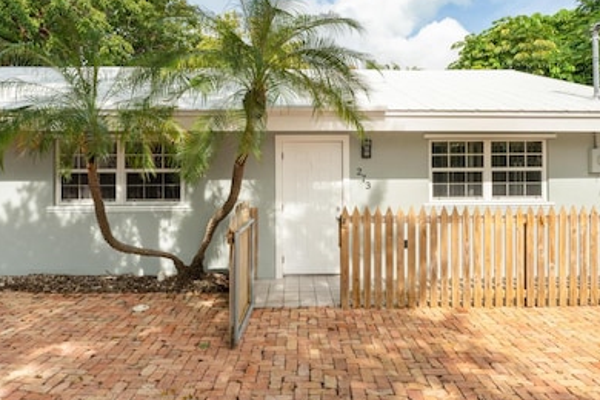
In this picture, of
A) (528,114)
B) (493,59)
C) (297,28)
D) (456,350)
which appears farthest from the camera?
(493,59)

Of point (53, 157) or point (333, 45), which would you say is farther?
point (53, 157)

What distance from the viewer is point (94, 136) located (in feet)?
19.9

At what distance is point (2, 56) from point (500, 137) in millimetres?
8362

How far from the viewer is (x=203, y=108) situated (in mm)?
7043

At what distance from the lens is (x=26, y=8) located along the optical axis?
1780cm

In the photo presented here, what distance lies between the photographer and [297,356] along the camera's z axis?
4.80 meters

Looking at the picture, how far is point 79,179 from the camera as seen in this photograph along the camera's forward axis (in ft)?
26.8

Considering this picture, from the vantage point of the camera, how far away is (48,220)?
807cm

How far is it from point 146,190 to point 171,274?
5.39 ft

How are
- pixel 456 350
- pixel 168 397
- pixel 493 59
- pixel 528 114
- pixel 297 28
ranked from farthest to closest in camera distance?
pixel 493 59 → pixel 528 114 → pixel 297 28 → pixel 456 350 → pixel 168 397

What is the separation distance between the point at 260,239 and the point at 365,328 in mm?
3038

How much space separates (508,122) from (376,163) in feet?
7.78

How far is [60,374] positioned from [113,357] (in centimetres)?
53

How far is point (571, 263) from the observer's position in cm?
641

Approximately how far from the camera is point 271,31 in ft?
18.7

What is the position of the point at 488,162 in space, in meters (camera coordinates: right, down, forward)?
(3.53, -0.71, 8.10)

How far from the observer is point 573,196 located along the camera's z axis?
8.17 metres

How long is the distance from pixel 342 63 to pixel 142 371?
14.4ft

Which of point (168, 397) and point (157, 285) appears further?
point (157, 285)

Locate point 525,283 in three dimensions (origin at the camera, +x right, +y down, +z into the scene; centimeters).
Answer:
(332, 122, 642)

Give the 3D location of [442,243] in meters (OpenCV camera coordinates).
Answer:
(2.09, 0.63, 6.40)
